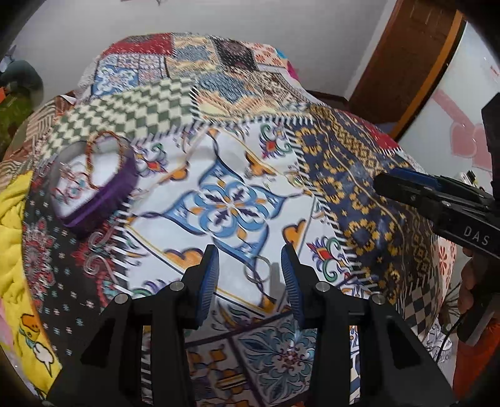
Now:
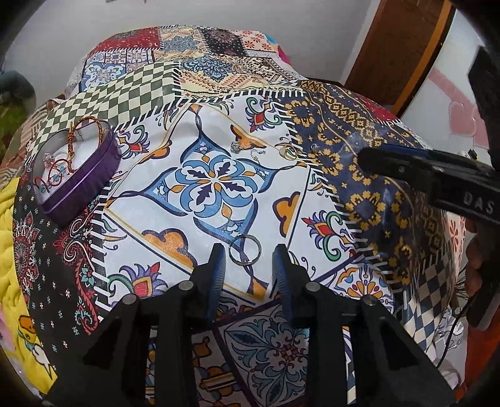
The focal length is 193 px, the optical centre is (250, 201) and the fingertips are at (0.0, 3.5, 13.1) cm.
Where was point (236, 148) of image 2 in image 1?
[248, 174]
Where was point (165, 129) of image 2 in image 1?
[184, 151]
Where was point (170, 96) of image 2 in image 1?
[188, 117]
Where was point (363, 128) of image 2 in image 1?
[365, 159]
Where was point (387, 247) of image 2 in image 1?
[379, 271]
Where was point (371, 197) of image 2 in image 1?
[367, 225]
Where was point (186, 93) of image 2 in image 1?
[204, 115]
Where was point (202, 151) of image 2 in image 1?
[217, 175]
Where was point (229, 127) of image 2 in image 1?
[243, 153]
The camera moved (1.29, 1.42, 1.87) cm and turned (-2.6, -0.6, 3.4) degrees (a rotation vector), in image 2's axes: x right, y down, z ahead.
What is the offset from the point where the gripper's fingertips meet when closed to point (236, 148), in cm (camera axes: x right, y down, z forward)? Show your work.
Same point in image 1: (248, 174)
Lens distortion: too large to triangulate
Depth by eye ≈ 18.3 cm
Right of the camera ≈ -1.4 cm
Down from the camera ≈ -5.2 cm
Offset = (right, down, depth) - fingertips = (-1.4, -5.2, 18.3) - (0.0, 3.5, 13.1) = (-1.4, -8.7, 5.2) cm
If I closed now, would that point be between the fingertips? no
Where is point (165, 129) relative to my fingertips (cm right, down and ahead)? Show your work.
Same point in image 1: (184, 151)
Lens distortion: too large to triangulate
Depth by eye ≈ 16.9 cm
Right of the camera ≈ -8.5 cm
Down from the camera ≈ -7.2 cm
Offset = (right, down, depth) - fingertips = (-8.5, -7.2, 16.9) - (0.0, 3.5, 13.1) = (-8.5, -10.7, 3.8) cm
If I closed now, would that point be between the fingertips? no
